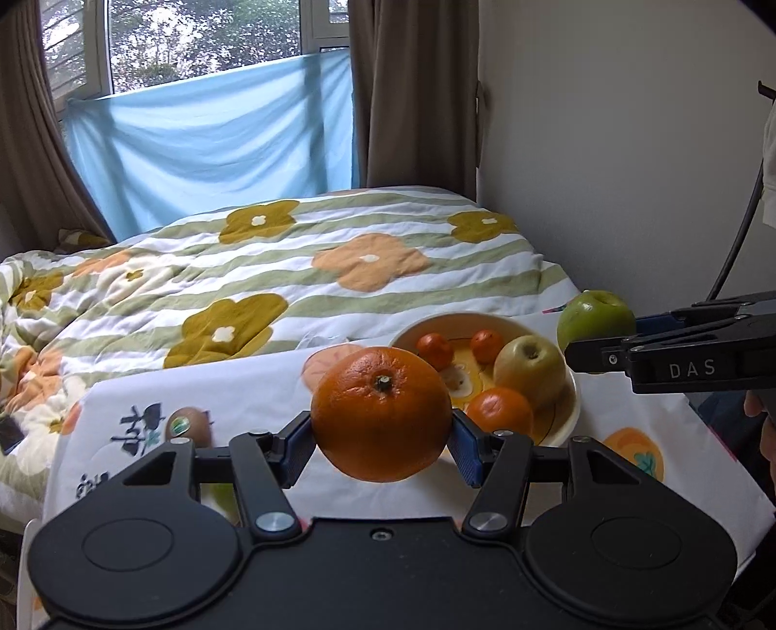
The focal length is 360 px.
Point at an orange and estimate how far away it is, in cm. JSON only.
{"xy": [381, 412], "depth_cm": 11.9}
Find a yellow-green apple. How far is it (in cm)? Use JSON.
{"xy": [529, 366], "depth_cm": 30.3}
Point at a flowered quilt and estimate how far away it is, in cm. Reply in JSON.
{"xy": [230, 283], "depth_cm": 85.9}
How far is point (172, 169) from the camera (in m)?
1.244
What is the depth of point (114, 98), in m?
0.938
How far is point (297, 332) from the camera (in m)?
0.690
